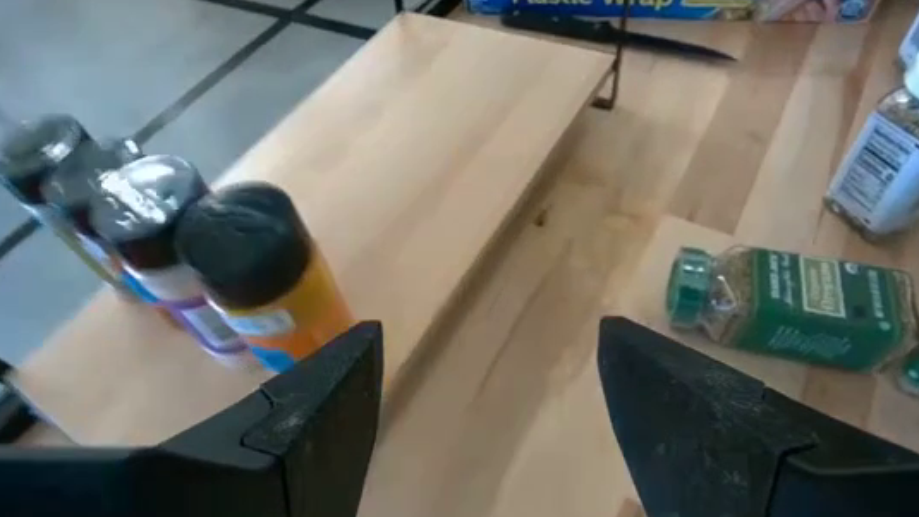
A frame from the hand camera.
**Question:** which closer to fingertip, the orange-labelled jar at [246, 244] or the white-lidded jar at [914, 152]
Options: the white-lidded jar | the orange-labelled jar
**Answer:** the orange-labelled jar

